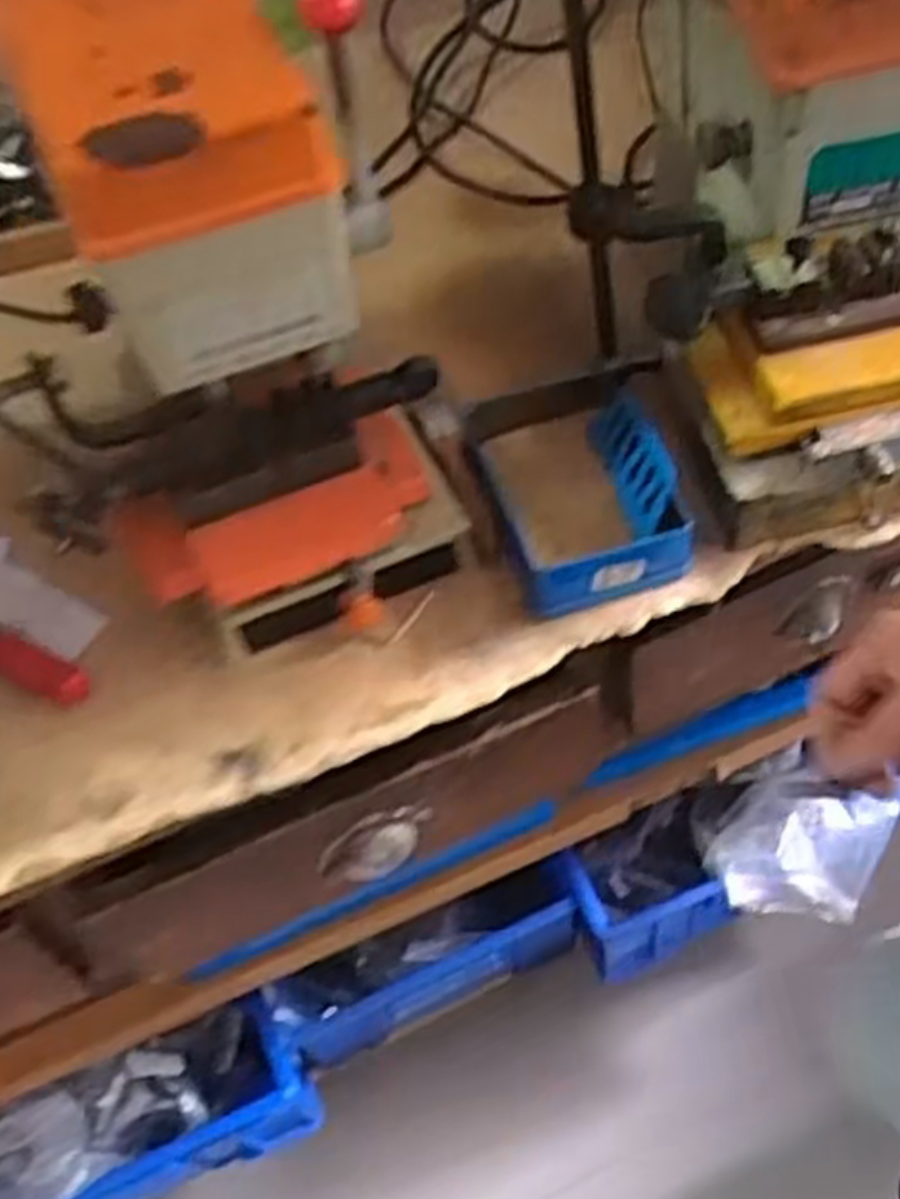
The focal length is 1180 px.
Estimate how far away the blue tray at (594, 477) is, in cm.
72.9
